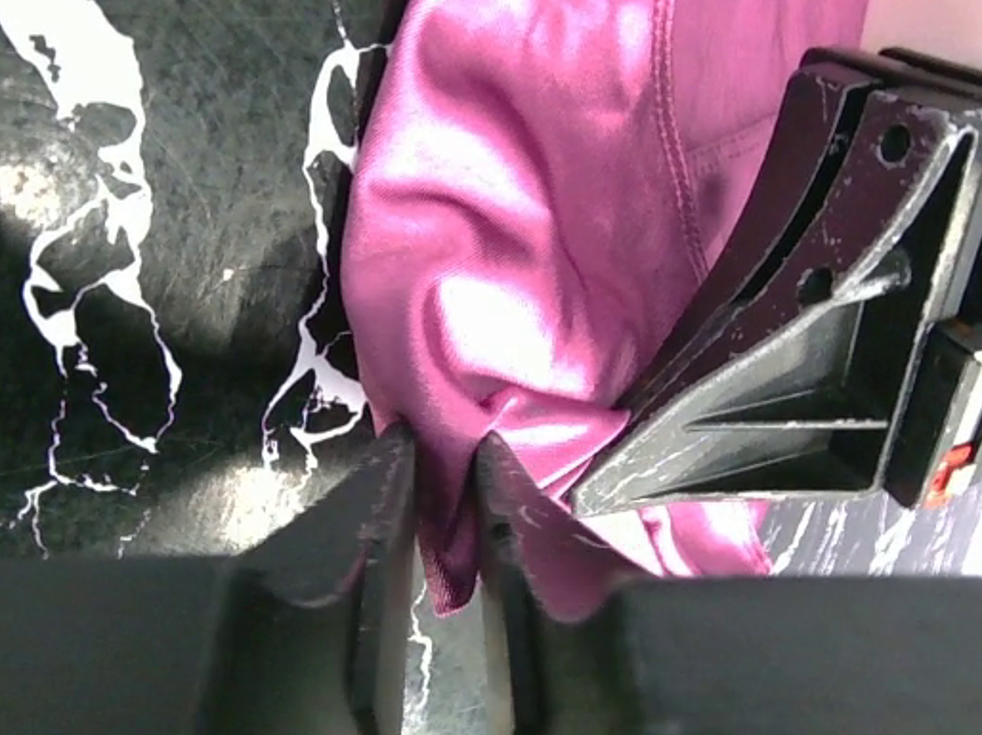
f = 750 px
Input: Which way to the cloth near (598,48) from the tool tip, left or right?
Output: My answer: right.
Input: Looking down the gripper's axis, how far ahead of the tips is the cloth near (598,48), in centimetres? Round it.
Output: 9 cm forward.
